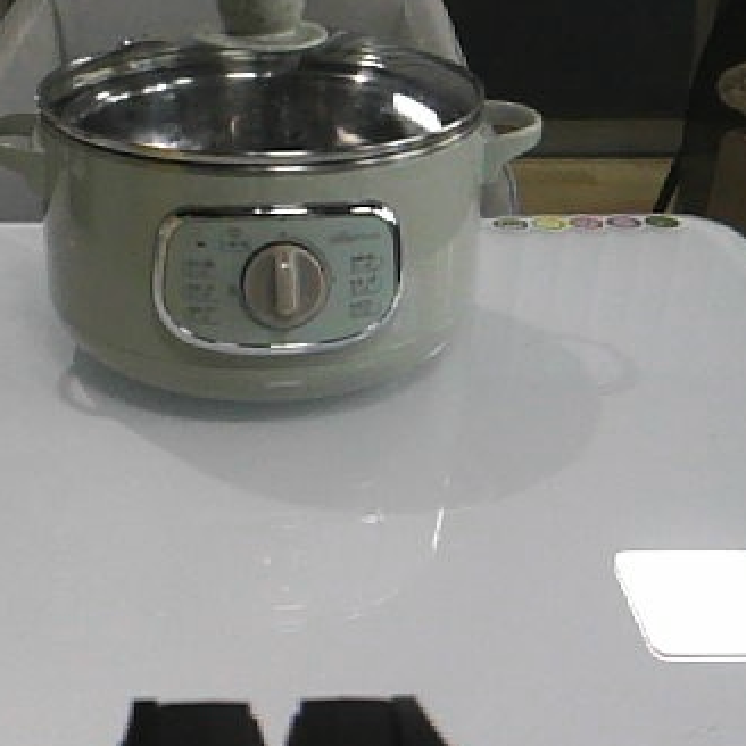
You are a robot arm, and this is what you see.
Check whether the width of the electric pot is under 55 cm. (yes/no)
yes
